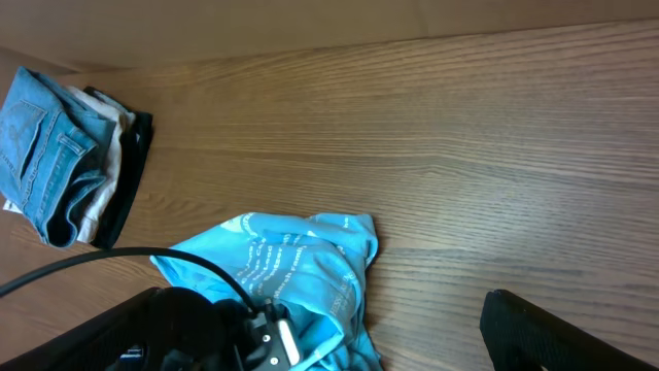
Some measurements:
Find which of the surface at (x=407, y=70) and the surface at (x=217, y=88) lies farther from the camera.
the surface at (x=217, y=88)
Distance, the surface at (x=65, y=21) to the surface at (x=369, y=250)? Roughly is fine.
59 cm
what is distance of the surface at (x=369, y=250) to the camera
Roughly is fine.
39 cm
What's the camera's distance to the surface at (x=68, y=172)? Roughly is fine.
51 cm
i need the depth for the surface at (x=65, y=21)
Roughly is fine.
52 cm
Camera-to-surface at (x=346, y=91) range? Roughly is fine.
46 cm
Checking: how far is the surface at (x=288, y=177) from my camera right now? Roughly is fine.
48 cm
